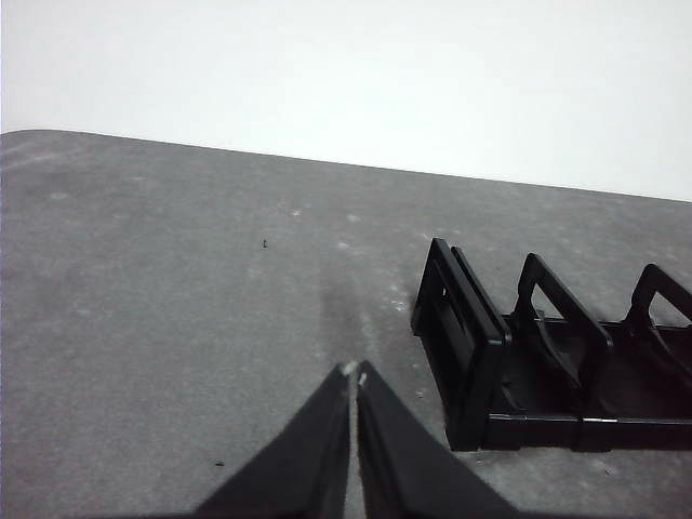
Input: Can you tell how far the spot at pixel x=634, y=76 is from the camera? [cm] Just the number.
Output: 67.7
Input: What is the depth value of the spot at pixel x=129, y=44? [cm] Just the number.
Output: 62.8
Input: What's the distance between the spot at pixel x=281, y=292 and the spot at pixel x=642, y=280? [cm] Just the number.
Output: 27.7
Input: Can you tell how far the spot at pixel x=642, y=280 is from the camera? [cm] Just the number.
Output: 37.0
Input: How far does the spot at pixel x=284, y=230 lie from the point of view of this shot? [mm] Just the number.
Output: 499
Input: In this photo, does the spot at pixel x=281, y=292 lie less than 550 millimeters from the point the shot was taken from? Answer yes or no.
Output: Yes
